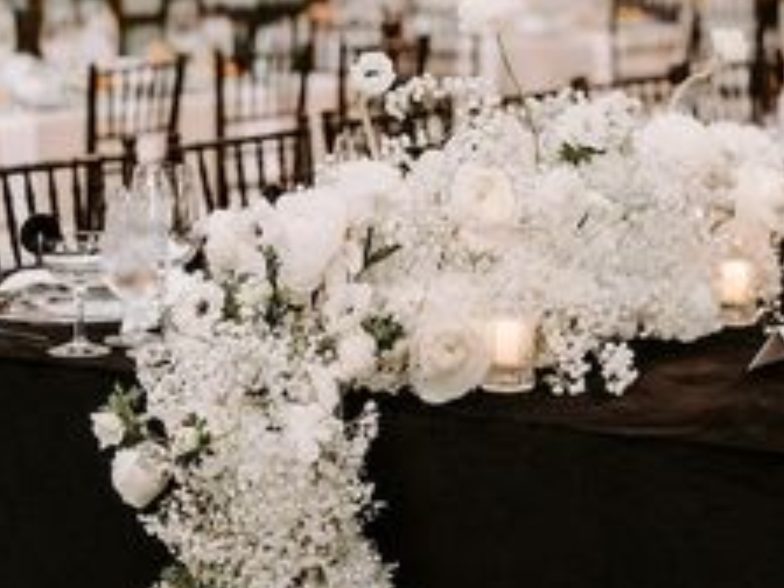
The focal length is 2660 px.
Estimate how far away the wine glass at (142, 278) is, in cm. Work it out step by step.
Edges: (151, 195), (122, 341)
Actual size ≈ 20.8 cm
Size in pixels = √((151 − 122)² + (341 − 195)²) = 149 px
Depth = focal length × actual size ÷ size in pixels = 2660 × 20.8 ÷ 149 = 371.3 cm
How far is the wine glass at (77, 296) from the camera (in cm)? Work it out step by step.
Edges: (63, 236), (70, 355)
Actual size ≈ 18.0 cm
Size in pixels = √((70 − 63)² + (355 − 236)²) = 119 px
Depth = focal length × actual size ÷ size in pixels = 2660 × 18.0 ÷ 119 = 402.4 cm
